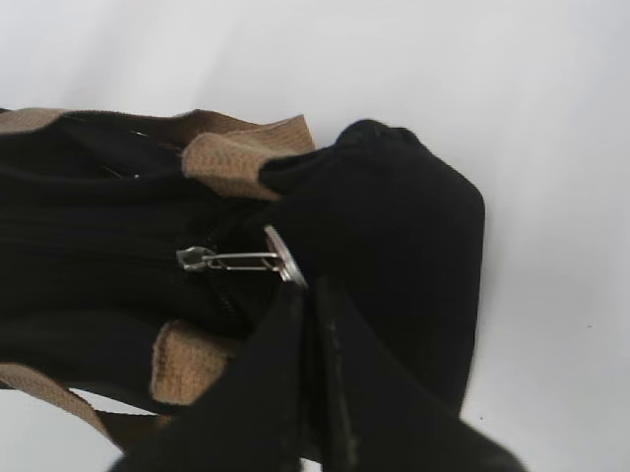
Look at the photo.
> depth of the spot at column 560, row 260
About 27.1 centimetres.
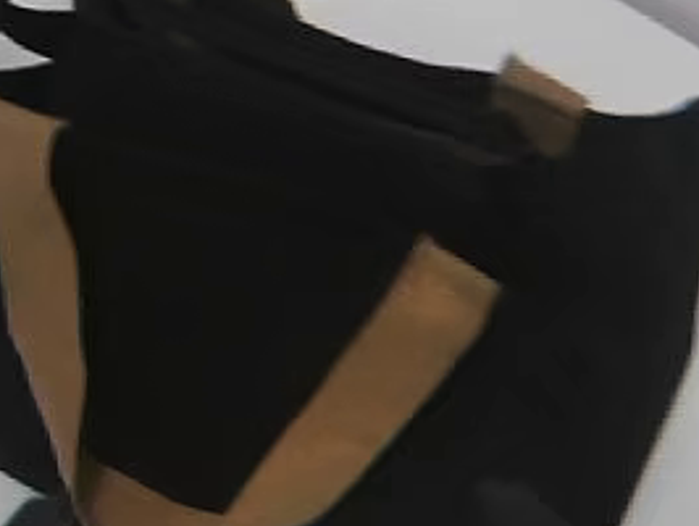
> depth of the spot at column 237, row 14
About 36.6 centimetres.
